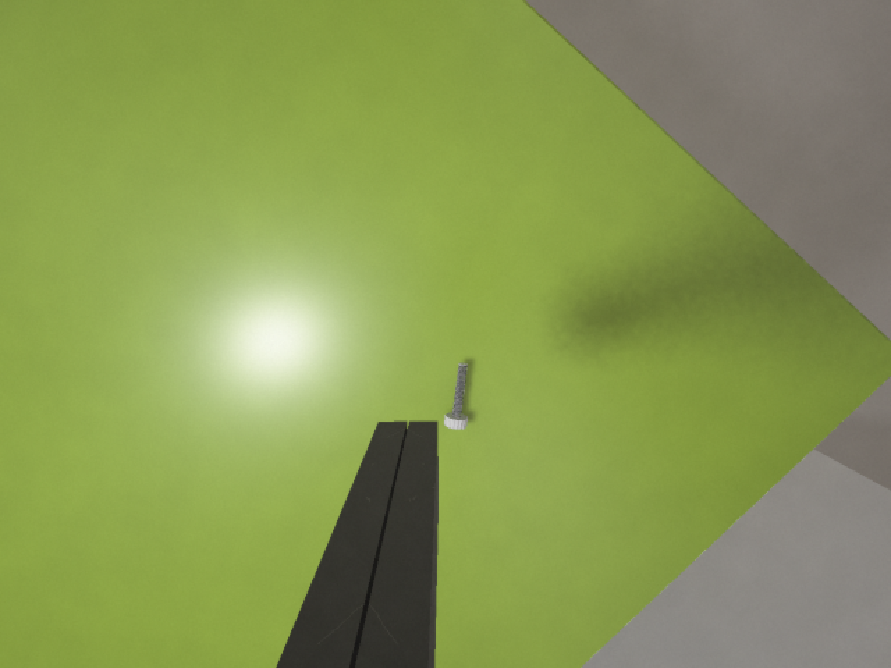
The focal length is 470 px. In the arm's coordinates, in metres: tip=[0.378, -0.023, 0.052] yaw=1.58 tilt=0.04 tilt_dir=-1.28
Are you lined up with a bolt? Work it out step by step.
Bolt: pixel (458, 401)
Going straight down, the gripper lands at: (434, 364)
Gap right in the picture: about 0.013 m
Gap up in the picture: about -0.018 m
Picture right, in the arm's axes = (cos(yaw), sin(yaw)) = (cos(1.58), sin(1.58)) = (-0.009, 1.000)
Picture up, in the arm's axes = (-sin(yaw), cos(yaw)) = (-1.000, -0.009)
Move = gap right * picture right + gap up * picture up = 0.013 * (-0.009, 1.000) + (-0.018) * (-1.000, -0.009) = (0.018, 0.013) m
New position = tip + move = (0.378, -0.023) + (0.018, 0.013) = (0.396, -0.010) m
Distance to move = sqrt(0.018^2 + 0.013^2) = 0.022 m
Lined up (within 0.02 m)? 0.022 >= 0.02, so no
